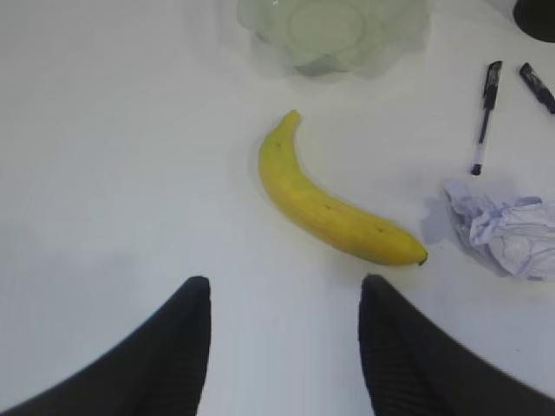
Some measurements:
(1) Find the depth of the banana at [334, 209]. Round it. Don't use digits.
Solution: thirty-eight centimetres
(2) is the surface at [441, 281] nearer to camera compared to the surface at [62, 24]
Yes or no?
Solution: yes
(3) In terms of distance from the camera, by what margin does the surface at [156, 17] exceed the surface at [216, 139]? Round it. Don't use digits.
Solution: seven centimetres
(4) What's the length of the vector from the banana at [334, 209] to the surface at [216, 139]? Round it. Don't use digits.
Solution: fifteen centimetres
